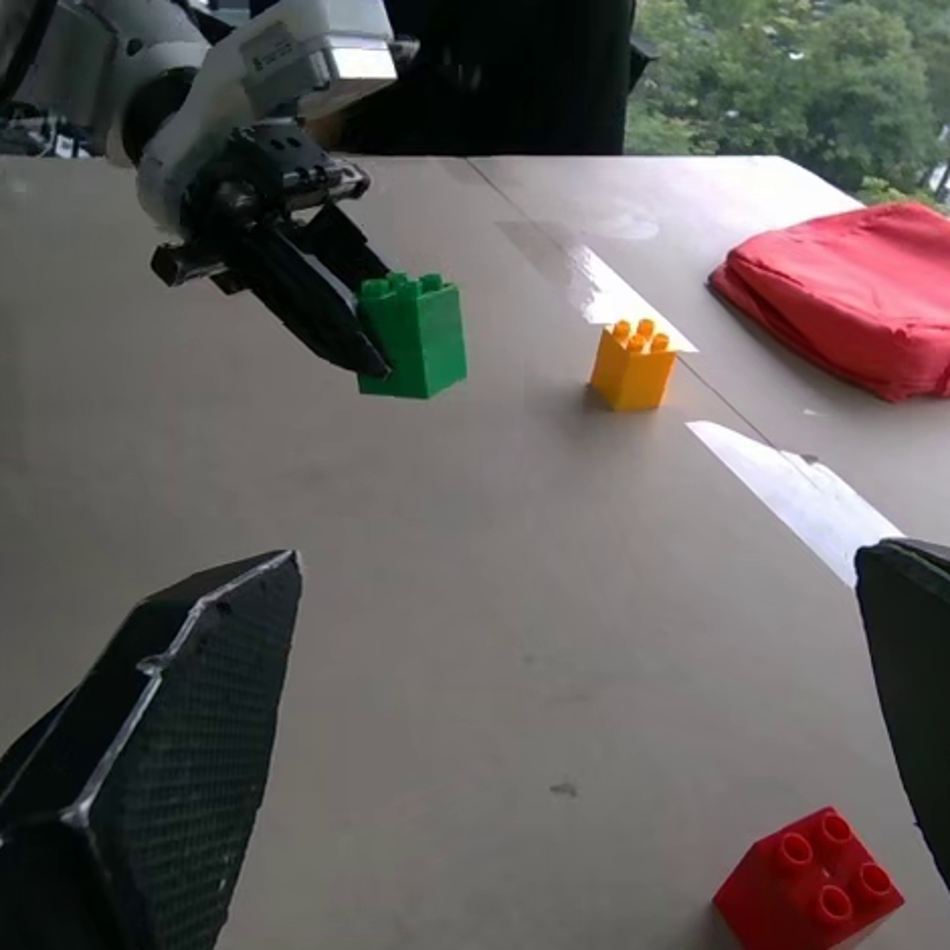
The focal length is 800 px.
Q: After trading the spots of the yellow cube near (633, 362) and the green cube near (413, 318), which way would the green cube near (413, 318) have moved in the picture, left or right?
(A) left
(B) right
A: B
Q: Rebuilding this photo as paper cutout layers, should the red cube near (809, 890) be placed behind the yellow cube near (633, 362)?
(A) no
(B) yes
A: A
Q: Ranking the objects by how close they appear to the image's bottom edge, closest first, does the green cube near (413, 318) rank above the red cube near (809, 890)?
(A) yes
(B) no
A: B
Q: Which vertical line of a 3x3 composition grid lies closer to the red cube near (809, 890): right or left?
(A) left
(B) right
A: B
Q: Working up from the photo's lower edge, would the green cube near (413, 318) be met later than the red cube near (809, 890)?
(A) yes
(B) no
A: A
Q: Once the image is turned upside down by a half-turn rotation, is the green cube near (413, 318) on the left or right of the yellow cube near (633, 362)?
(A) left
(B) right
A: B
